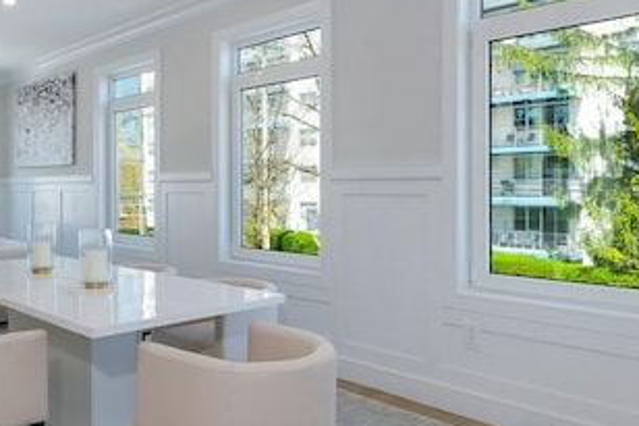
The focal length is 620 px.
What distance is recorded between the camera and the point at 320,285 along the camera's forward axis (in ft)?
13.6

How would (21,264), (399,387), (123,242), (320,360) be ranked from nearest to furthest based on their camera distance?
1. (320,360)
2. (21,264)
3. (399,387)
4. (123,242)

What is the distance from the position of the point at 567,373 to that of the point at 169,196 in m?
3.20

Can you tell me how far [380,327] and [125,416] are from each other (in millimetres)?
1743

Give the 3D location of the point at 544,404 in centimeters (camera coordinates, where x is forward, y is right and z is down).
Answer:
(331, 101, 88)

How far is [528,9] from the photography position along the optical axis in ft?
11.0

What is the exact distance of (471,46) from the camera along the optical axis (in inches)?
138

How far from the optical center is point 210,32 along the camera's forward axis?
481 cm

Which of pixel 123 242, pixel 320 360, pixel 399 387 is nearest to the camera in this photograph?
pixel 320 360

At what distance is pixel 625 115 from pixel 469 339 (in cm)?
131

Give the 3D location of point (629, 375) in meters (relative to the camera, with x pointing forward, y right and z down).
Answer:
(3.10, 1.28, 0.67)

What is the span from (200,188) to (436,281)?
211cm

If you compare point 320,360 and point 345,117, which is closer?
point 320,360

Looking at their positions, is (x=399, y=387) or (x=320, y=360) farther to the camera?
(x=399, y=387)

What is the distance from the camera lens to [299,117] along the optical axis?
4392 millimetres

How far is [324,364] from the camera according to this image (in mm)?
1925

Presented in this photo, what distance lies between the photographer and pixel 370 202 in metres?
3.88

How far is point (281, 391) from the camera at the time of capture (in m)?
1.81

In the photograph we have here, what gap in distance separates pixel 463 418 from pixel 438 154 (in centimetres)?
136

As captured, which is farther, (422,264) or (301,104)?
(301,104)

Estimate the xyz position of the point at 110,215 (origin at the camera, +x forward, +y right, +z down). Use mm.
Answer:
(6064, -2120, 26)

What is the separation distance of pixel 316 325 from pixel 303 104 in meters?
1.48

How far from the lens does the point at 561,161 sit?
3.36 m
